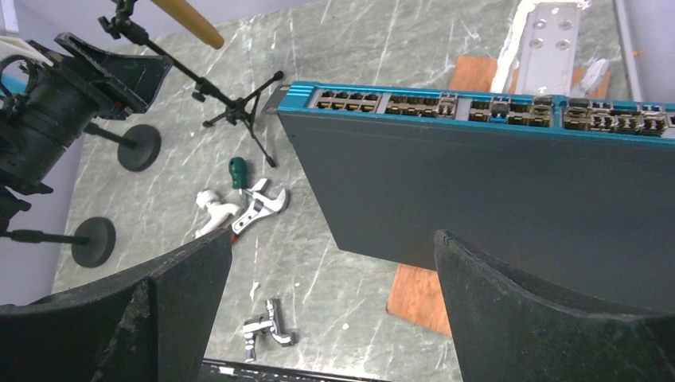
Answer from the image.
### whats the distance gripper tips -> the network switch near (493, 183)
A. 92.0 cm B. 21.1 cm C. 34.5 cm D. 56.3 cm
B.

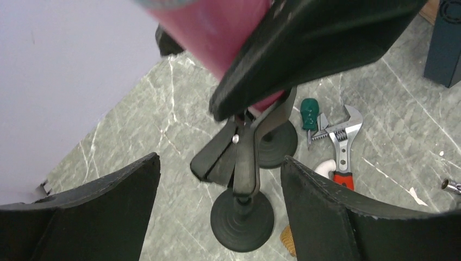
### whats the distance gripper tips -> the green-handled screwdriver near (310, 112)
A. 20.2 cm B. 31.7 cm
B.

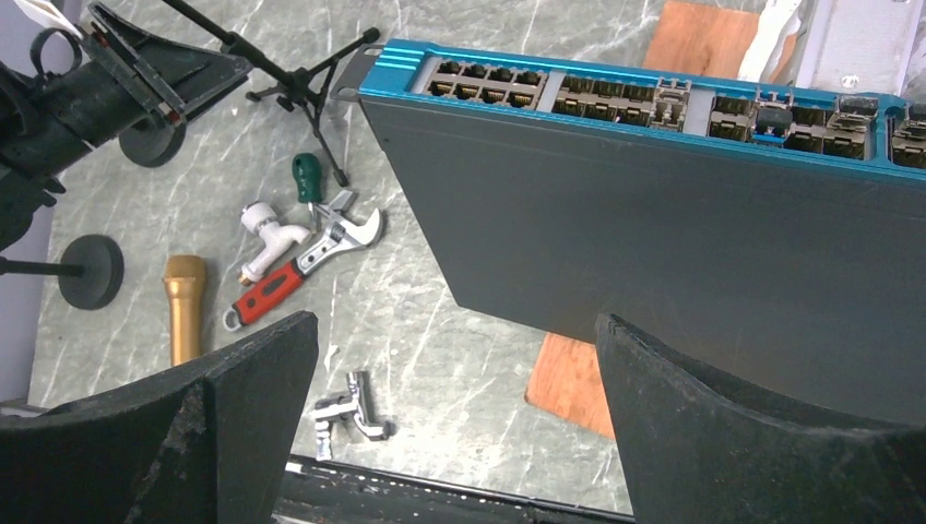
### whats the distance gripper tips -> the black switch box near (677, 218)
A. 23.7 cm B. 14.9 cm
B.

